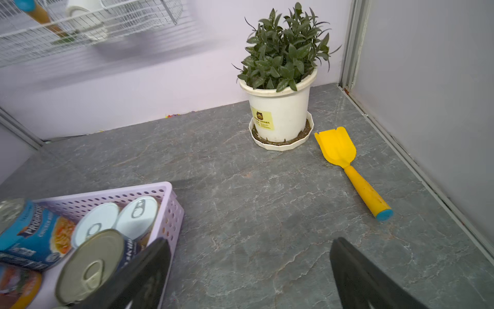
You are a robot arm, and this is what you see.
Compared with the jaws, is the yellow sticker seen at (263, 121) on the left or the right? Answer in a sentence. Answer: To reach the yellow sticker seen at (263, 121), the hand has to go right.
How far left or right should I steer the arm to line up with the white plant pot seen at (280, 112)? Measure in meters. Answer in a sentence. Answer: Lining my fingers up with the white plant pot seen at (280, 112) takes a sideways move of 0.067 metres to the right.
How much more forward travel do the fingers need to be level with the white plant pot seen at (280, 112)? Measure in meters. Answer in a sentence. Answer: The fingertips would draw even with the white plant pot seen at (280, 112) after a forward move of 0.297 metres.
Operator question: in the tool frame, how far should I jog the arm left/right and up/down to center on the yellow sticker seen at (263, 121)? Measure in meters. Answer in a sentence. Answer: In the gripper's own frame, pointing the fingers straight at the yellow sticker seen at (263, 121) calls for a shift of 0.033 metres to the right and 0.032 metres down.
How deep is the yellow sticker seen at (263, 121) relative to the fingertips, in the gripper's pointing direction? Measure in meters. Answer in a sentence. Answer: To be level with the yellow sticker seen at (263, 121), the gripper must still advance 0.317 metres.
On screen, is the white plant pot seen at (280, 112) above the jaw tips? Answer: Yes.
